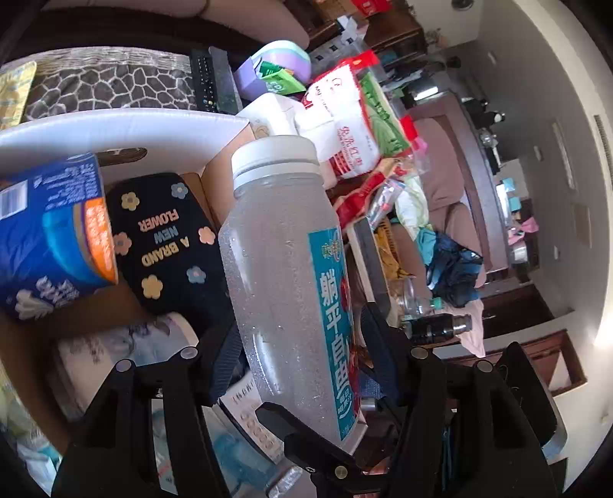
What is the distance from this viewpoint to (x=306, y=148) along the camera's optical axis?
3.90 inches

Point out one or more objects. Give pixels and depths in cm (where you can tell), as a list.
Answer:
- clear juice bottle (284, 268)
- blue tissue pack (50, 238)
- black flowered pouch (169, 238): 21.2 cm
- open cardboard box (115, 126)

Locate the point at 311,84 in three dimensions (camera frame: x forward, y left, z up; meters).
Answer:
(0.358, -0.012, 0.296)

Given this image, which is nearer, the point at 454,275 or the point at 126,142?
the point at 126,142

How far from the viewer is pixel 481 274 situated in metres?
1.24

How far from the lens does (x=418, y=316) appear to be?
591 millimetres

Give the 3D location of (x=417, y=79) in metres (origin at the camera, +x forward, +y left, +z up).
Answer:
(2.036, -1.338, 1.994)

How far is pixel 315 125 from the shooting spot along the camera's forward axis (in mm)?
329

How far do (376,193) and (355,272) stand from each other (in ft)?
0.50

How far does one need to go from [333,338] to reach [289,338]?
1.9 centimetres

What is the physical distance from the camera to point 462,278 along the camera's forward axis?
1148 mm

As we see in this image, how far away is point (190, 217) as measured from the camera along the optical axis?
0.779 ft

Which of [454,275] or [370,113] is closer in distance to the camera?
[370,113]

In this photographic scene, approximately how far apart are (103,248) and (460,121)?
78.09 inches

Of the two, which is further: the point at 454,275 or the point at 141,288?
the point at 454,275

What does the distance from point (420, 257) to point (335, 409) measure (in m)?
1.20

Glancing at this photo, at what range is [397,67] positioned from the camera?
190.9 cm

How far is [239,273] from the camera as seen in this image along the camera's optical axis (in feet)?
0.30
